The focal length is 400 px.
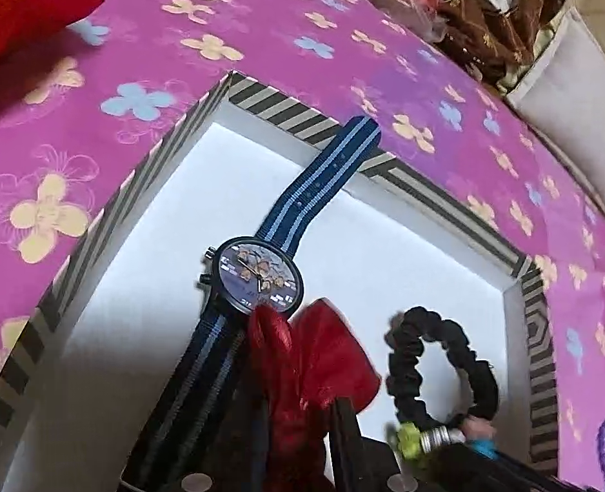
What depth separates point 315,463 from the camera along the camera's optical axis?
0.101 meters

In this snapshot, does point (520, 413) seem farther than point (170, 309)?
Yes

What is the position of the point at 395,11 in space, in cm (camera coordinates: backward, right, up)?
(-60.0, 16.0, 42.0)

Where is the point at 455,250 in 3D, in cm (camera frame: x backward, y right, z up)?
(-24.1, 9.7, -0.1)

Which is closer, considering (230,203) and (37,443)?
(37,443)

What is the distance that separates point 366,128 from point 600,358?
327 mm

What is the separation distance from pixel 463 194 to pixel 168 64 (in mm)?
243

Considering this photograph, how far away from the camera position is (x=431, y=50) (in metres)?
0.532

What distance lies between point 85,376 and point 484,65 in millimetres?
839

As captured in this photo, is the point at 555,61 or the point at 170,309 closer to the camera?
the point at 170,309

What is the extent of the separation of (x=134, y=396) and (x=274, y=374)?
0.051 metres

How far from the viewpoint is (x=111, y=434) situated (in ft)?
0.365

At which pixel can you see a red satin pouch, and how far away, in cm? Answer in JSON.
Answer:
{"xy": [304, 385], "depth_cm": 12.2}

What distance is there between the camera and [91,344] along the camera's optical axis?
0.411 feet

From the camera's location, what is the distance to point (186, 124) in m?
0.164

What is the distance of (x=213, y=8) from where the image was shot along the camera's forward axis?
312mm

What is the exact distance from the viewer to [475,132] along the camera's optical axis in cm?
40.9

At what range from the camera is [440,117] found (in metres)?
0.378

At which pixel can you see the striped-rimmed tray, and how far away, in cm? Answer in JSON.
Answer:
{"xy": [77, 256], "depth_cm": 10.9}
